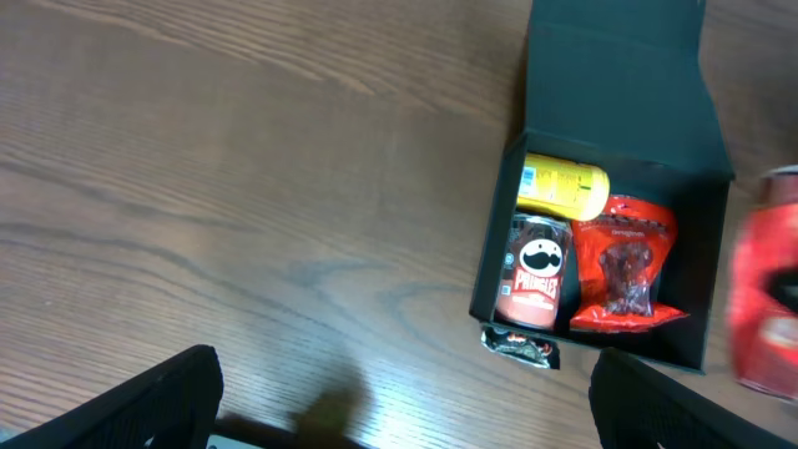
With respect to the gripper tips, the lateral displacement of the red bag near (625,241) is 22.4 cm to the right.
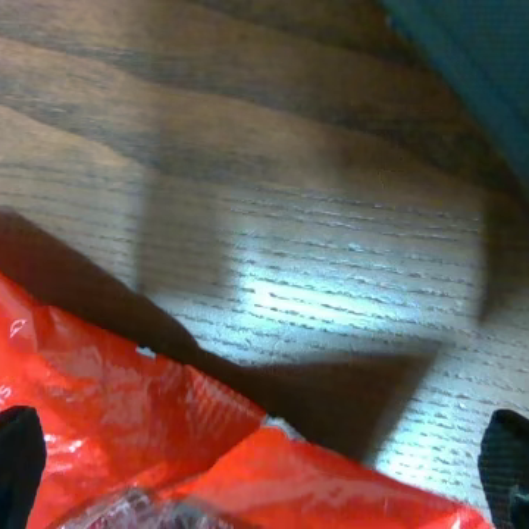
With respect to the gripper tips, the lateral displacement of the red bag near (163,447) is 2.1 cm to the left.
